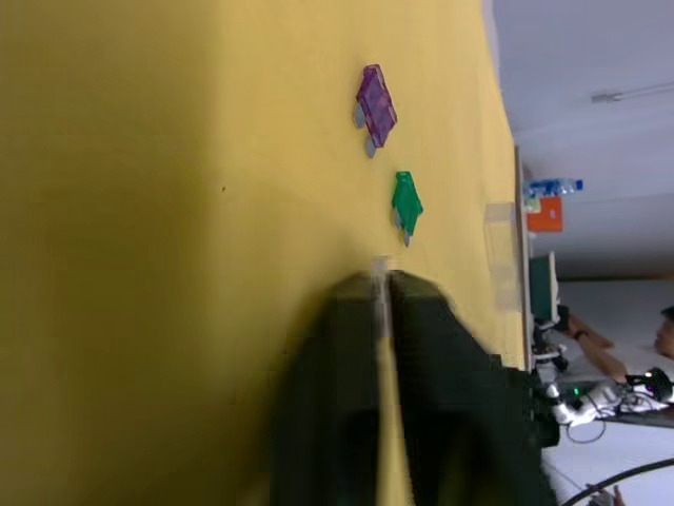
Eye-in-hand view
Is the spot at pixel 202,286 nearer than 3 cm to the camera or not?
No

Quick one: depth of the spot at pixel 199,76?
6.0 cm

Roughly how far is the spot at pixel 296,161 from the spot at pixel 235,281 in the actual scene?
3.0 cm

Next: depth of the spot at pixel 296,161 minus depth of the spot at pixel 201,253.
2.3 cm

